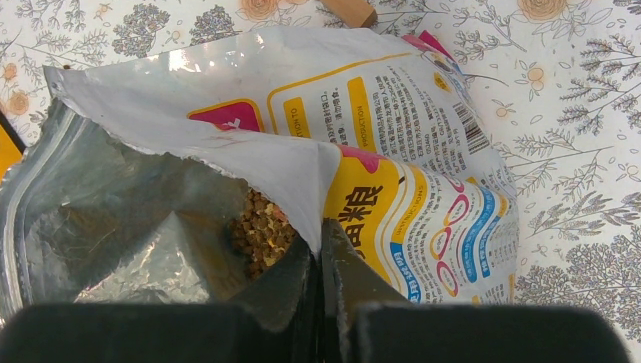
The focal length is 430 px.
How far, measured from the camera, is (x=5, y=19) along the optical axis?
0.508 meters

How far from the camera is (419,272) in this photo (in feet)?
0.679

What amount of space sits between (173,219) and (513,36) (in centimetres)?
32.1

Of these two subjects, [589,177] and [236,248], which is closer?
[236,248]

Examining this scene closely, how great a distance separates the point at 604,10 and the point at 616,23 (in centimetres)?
1.5

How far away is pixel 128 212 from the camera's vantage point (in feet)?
0.857

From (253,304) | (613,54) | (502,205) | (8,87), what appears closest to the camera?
(253,304)

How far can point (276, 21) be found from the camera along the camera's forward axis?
42.8 centimetres

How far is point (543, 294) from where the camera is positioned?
1.251 feet

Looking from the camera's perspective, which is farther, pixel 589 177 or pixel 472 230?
pixel 589 177

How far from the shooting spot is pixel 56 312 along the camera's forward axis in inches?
1.37

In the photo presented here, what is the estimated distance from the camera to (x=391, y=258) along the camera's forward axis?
19.4 cm

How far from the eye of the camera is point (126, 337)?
33 millimetres

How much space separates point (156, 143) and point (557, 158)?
13.68 inches

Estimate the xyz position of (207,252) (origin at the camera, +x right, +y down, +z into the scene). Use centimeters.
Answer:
(-7.8, 4.9, 29.8)

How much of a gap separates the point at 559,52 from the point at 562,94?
3.6 cm

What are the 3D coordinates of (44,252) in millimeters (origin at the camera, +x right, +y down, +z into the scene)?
(-144, 37, 225)

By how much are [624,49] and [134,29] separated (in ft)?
1.555

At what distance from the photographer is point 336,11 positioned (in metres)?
0.389

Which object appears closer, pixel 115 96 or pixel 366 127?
pixel 115 96

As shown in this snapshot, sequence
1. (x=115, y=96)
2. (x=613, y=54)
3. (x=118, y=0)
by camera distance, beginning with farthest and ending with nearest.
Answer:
(x=118, y=0)
(x=613, y=54)
(x=115, y=96)

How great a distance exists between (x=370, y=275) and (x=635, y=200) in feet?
1.206

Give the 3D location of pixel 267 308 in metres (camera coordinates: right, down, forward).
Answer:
(-0.009, 0.022, 0.076)
